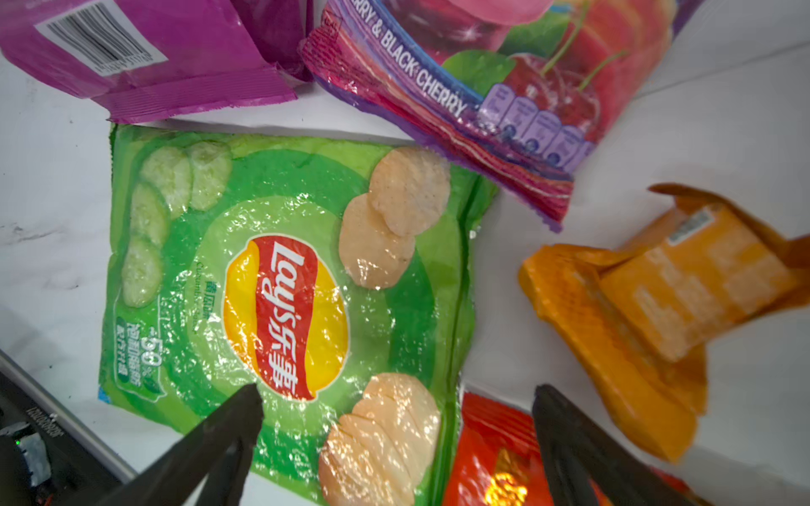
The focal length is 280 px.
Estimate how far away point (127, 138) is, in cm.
16.5
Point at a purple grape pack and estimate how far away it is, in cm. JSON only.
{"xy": [161, 60], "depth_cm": 12.3}
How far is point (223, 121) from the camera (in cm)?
16.9
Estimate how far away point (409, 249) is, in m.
0.121
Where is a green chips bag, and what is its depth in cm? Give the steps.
Position in the image: (237, 302)
Edge pixels: (271, 479), (305, 138)
Size in the image = √((305 - 271)² + (479 - 138)²) = 343 px
Real size ≈ 17.3 cm
Depth = focal length × real size / size in the image = 280 × 17.3 / 343 = 14.1 cm
